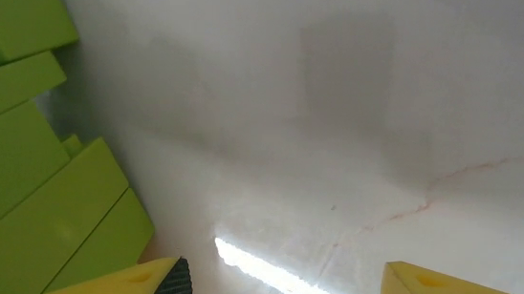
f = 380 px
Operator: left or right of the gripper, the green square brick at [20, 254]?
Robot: Left
